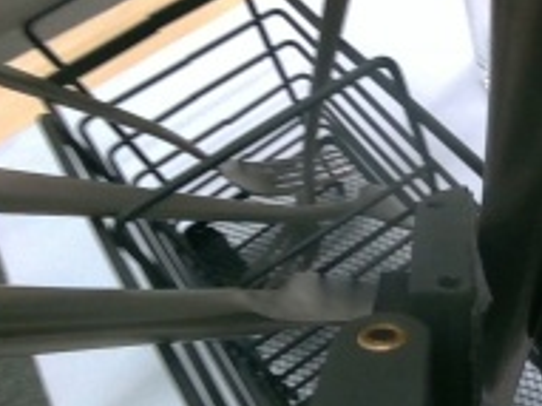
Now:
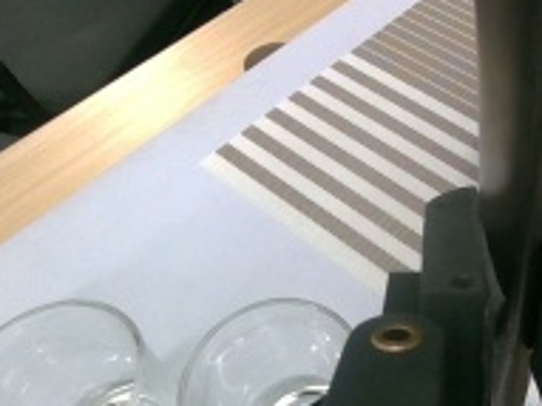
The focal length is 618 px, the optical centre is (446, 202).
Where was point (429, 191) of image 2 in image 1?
out of view
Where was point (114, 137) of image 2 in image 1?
out of view
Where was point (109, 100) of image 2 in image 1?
out of view
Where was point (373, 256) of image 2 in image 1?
out of view
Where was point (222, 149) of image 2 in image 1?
out of view
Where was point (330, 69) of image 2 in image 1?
out of view
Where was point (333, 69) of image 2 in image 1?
out of view
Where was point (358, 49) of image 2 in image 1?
out of view
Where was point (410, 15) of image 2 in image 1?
out of view
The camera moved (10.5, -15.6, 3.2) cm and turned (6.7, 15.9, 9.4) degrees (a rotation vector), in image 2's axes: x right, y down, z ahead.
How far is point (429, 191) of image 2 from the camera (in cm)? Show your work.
In image 1: out of view, so can't triangulate
Depth: about 40.9 cm
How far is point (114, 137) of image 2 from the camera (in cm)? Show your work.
In image 1: out of view, so can't triangulate
Depth: about 45.9 cm
